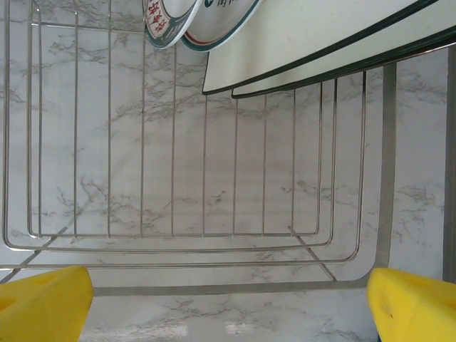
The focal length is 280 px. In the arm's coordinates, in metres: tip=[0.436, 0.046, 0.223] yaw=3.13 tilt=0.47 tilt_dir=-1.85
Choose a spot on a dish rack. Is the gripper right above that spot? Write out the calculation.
Dish rack: pixel (143, 249)
Spot straight below the gripper: (204, 211)
Gap right in the picture ≈ -0.064 m
Gap up in the picture ≈ -0.040 m
Picture right, in the arm's axes = (cos(yaw), sin(yaw)) = (cos(3.13), sin(3.13)) = (-1.000, 0.012)
Picture up, in the arm's axes = (-sin(yaw), cos(yaw)) = (-0.012, -1.000)
Move = gap right × picture right + gap up × picture up = -0.064 × (-1.000, 0.012) + (-0.040) × (-0.012, -1.000) = (0.064, 0.039) m
Target = tip + move = (0.436, 0.046) + (0.064, 0.039) = (0.500, 0.085) m
Length of the move = √(0.064² + 0.039²) = 0.075 m
Lined up (within 0.02 m)? 0.075 ≥ 0.02, so no
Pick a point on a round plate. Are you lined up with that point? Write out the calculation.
Round plate: pixel (221, 18)
Spot straight below the gripper: (204, 211)
Gap right in the picture ≈ 0.009 m
Gap up in the picture ≈ 0.161 m
Picture right, in the arm's axes = (cos(yaw), sin(yaw)) = (cos(3.13), sin(3.13)) = (-1.000, 0.012)
Picture up, in the arm's axes = (-sin(yaw), cos(yaw)) = (-0.012, -1.000)
Move = gap right × picture right + gap up × picture up = 0.009 × (-1.000, 0.012) + 0.161 × (-0.012, -1.000) = (-0.011, -0.161) m
Target = tip + move = (0.436, 0.046) + (-0.011, -0.161) = (0.425, -0.115) m
Length of the move = √((-0.011)² + (-0.161)²) = 0.161 m
Lined up (within 0.02 m)? 0.161 ≥ 0.02, so no
